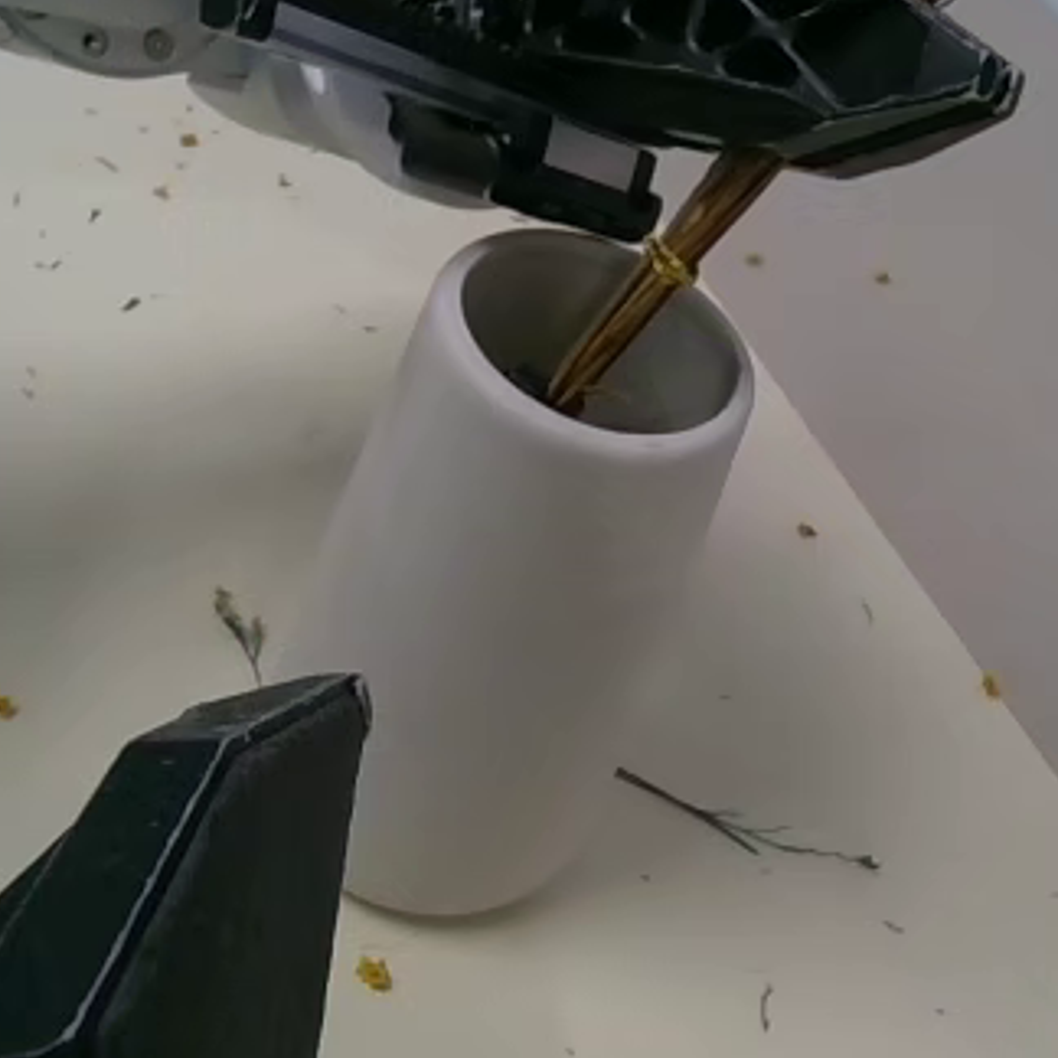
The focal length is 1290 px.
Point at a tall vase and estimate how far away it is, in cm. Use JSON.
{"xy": [507, 556], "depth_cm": 21.8}
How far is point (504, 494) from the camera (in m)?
0.209
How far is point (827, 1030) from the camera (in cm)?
32.0
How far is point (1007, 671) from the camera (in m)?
0.429
